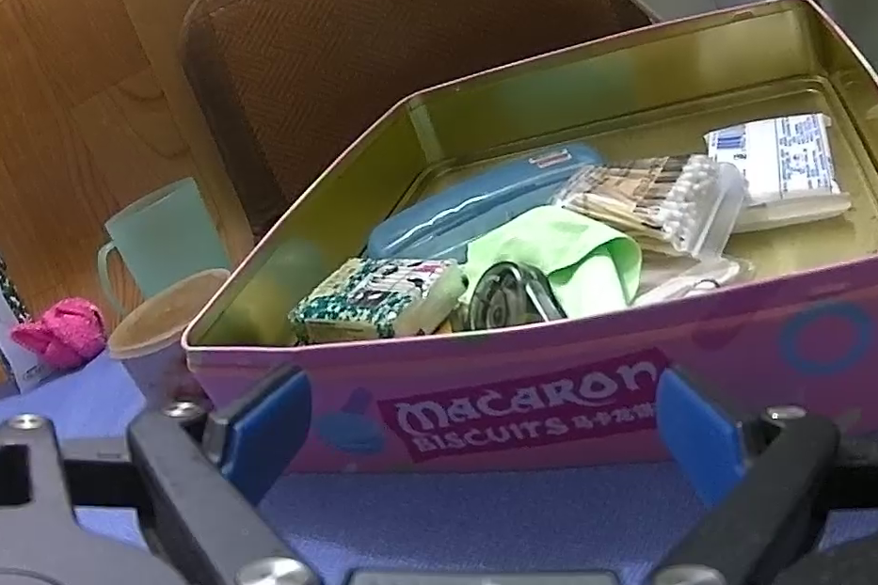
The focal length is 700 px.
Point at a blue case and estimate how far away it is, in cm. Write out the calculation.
Location: (440, 225)
Opposite edges: (383, 257), (599, 156)
Apparent span = sqrt((599 - 383)^2 + (257 - 156)^2) = 238 px
True span: about 13.5 cm
Distance from the camera = focal length * true span / apparent span = 700 * 13.5 / 238 = 39.7 cm
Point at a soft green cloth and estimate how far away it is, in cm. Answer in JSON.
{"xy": [592, 267], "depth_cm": 28.6}
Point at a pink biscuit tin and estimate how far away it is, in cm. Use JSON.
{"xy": [842, 327], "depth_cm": 18.2}
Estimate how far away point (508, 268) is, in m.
0.299
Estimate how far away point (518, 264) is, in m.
0.309
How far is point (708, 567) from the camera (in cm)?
5.6
